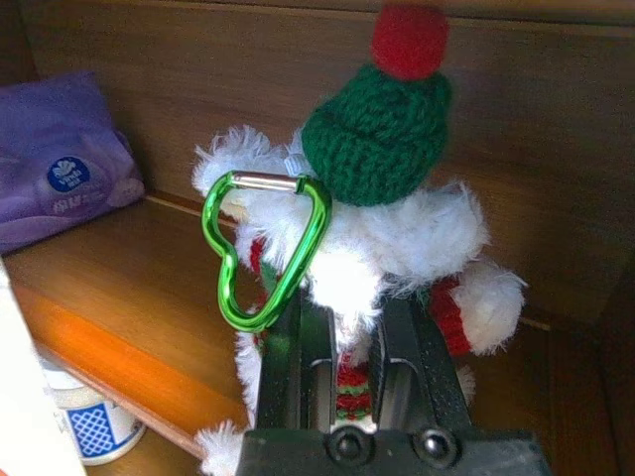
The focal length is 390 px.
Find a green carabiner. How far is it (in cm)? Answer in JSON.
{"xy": [250, 322], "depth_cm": 8.7}
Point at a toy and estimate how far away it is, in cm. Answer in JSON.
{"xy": [402, 237], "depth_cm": 8.5}
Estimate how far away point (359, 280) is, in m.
0.084
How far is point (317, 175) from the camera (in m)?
0.086
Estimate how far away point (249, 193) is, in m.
0.099
